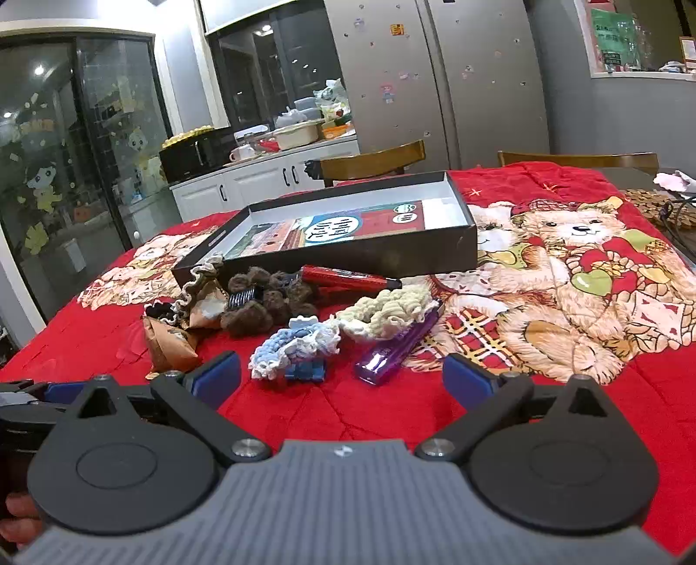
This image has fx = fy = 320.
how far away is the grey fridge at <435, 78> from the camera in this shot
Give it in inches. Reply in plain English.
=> Measured from the camera, the grey fridge at <435, 78> is 48.6 inches away.
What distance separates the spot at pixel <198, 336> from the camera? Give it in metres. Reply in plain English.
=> The range from the camera to the spot at pixel <198, 336> is 0.265 metres.
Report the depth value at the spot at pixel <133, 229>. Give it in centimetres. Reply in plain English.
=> The estimated depth of the spot at pixel <133, 229> from the camera is 195.1 centimetres.
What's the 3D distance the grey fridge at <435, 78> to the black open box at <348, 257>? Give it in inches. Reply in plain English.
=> The vector from the grey fridge at <435, 78> to the black open box at <348, 257> has a length of 53.4 inches.
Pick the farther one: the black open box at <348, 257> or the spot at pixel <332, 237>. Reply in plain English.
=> Of the pair the black open box at <348, 257> and the spot at pixel <332, 237>, the one farther out is the spot at pixel <332, 237>.
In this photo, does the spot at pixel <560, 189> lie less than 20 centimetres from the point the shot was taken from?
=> no
